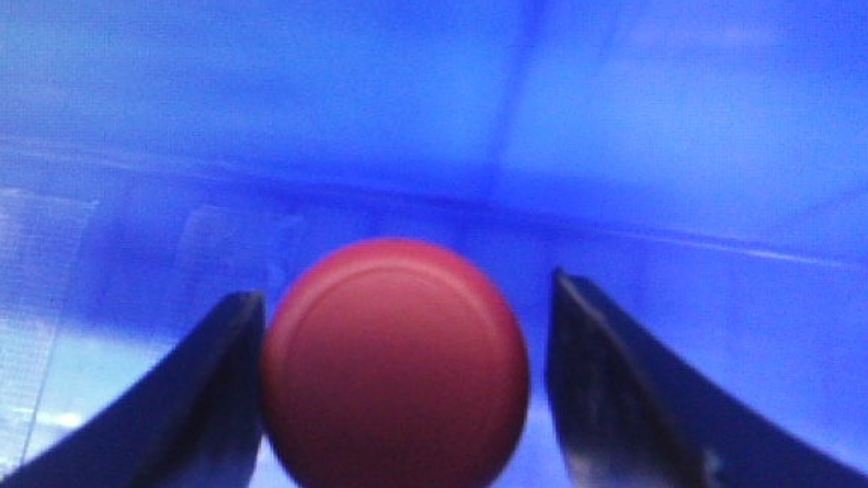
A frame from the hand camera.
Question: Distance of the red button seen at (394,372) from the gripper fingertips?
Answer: 0.6 in

